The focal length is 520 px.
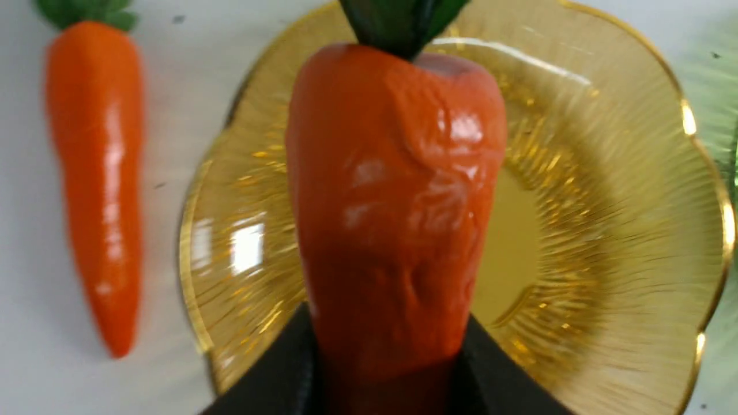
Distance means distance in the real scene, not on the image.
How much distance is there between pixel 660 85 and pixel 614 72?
2.5cm

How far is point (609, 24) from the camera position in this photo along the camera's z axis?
26.4 cm

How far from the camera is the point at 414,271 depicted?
7.7 cm

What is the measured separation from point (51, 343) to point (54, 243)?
0.045 metres

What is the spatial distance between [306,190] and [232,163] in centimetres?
15.5

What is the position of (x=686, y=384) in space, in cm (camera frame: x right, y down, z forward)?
(14.8, 8.0, 24.5)

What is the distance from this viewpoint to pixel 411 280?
7.7 centimetres

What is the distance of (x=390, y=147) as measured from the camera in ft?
0.238

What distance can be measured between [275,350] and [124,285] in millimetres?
160

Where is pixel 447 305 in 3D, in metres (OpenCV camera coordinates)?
(0.012, 0.014, 0.081)

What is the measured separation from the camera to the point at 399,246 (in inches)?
2.97

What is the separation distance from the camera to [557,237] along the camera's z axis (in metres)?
0.279

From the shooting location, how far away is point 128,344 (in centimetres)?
23.3

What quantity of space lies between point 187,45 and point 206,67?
1.4 centimetres

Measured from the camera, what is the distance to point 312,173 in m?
0.077

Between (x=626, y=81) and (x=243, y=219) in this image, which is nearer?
(x=243, y=219)

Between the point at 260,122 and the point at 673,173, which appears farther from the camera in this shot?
the point at 673,173

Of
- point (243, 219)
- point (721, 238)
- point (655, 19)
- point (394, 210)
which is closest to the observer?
point (394, 210)

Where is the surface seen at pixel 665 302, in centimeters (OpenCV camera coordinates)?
(14.8, 4.5, 26.4)

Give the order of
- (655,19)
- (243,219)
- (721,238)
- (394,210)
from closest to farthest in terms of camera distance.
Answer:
(394,210) < (243,219) < (721,238) < (655,19)

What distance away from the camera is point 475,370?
0.086 meters

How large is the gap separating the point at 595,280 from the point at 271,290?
0.169m

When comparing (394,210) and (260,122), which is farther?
(260,122)
